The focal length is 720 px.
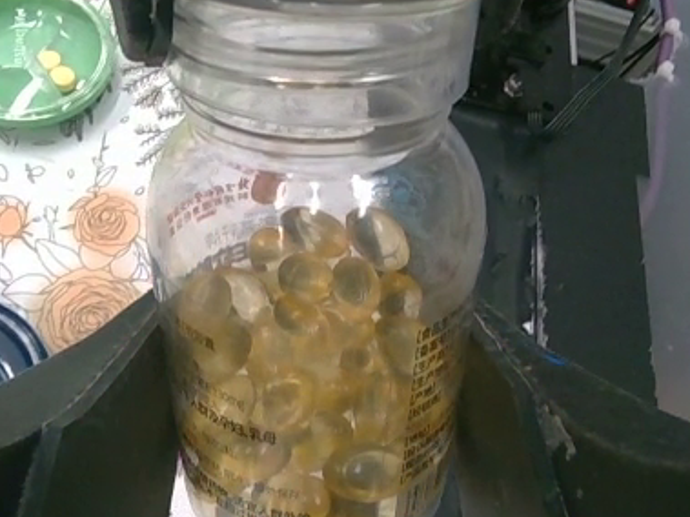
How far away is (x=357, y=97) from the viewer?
0.078 m

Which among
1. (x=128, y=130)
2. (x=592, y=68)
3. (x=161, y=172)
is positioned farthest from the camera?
(x=592, y=68)

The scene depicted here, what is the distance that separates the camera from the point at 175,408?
0.124 meters

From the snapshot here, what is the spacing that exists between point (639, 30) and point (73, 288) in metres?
0.345

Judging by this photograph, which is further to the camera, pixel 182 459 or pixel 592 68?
pixel 592 68

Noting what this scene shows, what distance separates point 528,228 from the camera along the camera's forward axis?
343 mm

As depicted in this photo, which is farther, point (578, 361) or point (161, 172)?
point (578, 361)

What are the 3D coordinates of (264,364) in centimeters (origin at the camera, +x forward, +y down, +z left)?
(9.7, 1.4, 1.1)

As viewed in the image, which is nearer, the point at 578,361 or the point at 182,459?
the point at 182,459

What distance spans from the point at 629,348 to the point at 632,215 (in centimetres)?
7.3

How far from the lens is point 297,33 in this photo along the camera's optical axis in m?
0.073

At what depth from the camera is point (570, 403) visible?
0.086 m

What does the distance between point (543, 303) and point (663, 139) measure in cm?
13.6

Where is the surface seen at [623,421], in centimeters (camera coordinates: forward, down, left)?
(8.0, 1.8, -3.0)

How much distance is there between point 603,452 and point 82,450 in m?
0.057

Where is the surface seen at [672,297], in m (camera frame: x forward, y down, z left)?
(0.345, 0.018, -0.156)

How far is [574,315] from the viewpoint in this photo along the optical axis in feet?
1.071

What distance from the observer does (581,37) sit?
408mm

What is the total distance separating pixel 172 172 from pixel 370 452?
1.97 inches

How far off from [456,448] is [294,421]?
38 millimetres

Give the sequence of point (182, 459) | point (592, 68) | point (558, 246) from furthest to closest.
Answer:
point (592, 68), point (558, 246), point (182, 459)

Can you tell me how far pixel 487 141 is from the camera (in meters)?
0.360

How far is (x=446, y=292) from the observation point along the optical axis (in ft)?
0.325
